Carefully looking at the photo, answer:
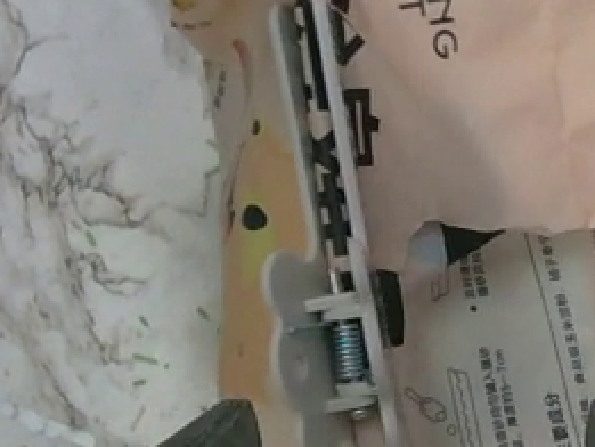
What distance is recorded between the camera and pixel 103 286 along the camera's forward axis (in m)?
0.376

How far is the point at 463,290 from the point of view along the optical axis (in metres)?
0.231

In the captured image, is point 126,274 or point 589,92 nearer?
point 589,92

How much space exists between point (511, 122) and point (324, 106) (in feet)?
0.179

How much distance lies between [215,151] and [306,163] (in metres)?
0.186

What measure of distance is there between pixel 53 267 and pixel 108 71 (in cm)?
8.5

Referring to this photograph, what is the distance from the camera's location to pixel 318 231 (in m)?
0.190

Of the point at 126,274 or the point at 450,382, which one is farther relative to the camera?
the point at 126,274

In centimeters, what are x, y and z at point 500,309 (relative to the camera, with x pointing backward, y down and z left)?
(-23.3, 2.3, -5.4)

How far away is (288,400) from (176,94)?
232mm

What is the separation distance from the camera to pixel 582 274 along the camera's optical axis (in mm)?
237

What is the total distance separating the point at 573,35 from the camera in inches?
8.91

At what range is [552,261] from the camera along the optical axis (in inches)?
9.29

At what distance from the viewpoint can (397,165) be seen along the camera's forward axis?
212mm

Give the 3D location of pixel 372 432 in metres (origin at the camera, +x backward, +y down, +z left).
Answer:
(-0.186, 0.044, -0.016)

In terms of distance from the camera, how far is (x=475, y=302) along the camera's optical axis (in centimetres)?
23.2

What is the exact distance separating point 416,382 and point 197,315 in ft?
0.498

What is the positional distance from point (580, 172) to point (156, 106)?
0.210m

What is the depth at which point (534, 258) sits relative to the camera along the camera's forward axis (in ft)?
0.772

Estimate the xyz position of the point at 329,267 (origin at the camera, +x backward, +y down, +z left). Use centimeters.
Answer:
(-18.7, 0.9, -0.7)
